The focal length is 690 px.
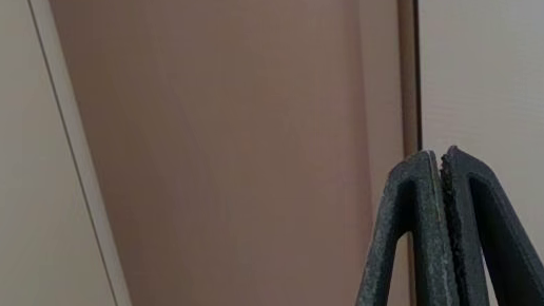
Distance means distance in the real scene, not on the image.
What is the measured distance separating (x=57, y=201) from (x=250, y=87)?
198mm

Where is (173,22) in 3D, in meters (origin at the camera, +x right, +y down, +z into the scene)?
(-0.083, -0.112, 0.629)

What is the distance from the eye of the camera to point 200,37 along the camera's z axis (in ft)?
2.063

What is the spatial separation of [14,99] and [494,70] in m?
0.366

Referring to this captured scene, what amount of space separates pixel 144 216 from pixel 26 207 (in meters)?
0.227

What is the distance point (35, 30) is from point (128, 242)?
27.7cm

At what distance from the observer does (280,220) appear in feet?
2.247

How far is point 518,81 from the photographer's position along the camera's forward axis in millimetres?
562

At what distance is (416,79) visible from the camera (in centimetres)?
57.9

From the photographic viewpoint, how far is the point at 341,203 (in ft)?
2.171

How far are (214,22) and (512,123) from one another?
27.4cm

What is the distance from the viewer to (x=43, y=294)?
505 mm

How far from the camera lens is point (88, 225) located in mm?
572

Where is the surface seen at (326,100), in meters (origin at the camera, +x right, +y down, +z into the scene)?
(0.051, -0.046, 0.624)

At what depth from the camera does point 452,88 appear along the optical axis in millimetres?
577

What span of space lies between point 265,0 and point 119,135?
198 mm

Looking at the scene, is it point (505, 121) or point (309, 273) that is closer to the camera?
point (505, 121)

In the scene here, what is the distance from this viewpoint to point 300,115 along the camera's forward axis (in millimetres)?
637

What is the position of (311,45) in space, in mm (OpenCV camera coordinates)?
(37, -93, 609)
